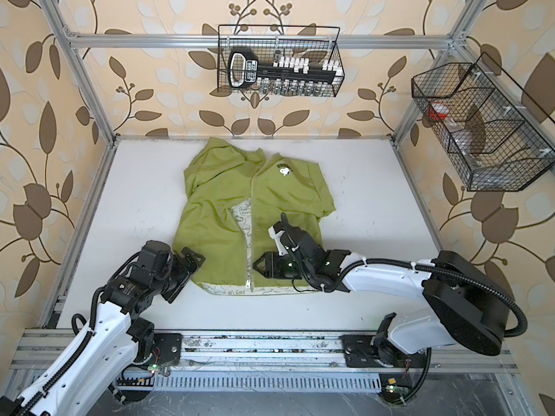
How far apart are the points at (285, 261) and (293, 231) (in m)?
0.100
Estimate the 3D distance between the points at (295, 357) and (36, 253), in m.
0.742
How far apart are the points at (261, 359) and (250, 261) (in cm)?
25.1
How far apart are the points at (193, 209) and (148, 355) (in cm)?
41.8
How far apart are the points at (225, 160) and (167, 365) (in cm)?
63.2
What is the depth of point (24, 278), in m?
0.775
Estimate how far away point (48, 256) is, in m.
0.886
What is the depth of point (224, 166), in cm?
104.6
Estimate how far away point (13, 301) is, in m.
0.749
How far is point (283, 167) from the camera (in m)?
0.986
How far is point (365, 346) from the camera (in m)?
0.755
